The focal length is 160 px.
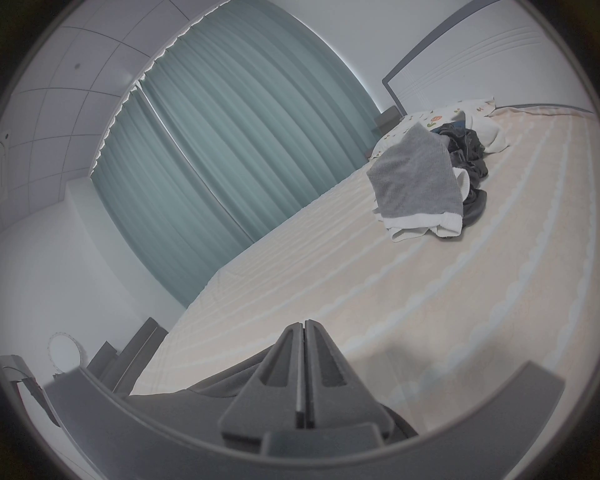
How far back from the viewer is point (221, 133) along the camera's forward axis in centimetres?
120.3

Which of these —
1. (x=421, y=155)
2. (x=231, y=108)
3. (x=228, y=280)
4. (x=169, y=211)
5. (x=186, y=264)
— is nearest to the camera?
(x=421, y=155)

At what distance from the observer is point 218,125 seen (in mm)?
1175

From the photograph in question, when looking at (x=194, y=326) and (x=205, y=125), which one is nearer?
(x=194, y=326)

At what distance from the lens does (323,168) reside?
134.9 cm

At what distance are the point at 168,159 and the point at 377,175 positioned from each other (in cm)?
190.3

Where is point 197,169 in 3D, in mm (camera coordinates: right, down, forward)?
(-977, -675, 1316)

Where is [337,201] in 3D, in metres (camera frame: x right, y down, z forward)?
(0.168, -0.174, 0.706)

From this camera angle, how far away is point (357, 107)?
3.971 ft

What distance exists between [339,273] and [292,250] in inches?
11.16

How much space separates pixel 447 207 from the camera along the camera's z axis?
175 mm

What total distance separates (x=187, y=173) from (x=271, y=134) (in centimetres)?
90.6

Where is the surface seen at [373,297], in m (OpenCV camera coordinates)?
(0.102, 0.079, 0.205)

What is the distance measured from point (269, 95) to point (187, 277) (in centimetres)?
222.0

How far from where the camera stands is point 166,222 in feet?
4.955

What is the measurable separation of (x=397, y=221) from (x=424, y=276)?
12.3 cm

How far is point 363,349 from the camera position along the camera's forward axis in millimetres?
155

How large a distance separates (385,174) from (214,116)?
1.620 metres

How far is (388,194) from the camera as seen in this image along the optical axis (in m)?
0.283

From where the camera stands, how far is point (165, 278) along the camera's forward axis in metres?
1.792

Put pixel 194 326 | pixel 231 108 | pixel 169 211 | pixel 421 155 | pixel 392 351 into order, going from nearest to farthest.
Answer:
pixel 392 351 → pixel 421 155 → pixel 194 326 → pixel 231 108 → pixel 169 211

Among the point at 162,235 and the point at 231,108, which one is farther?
the point at 162,235

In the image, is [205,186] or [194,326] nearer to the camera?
[194,326]
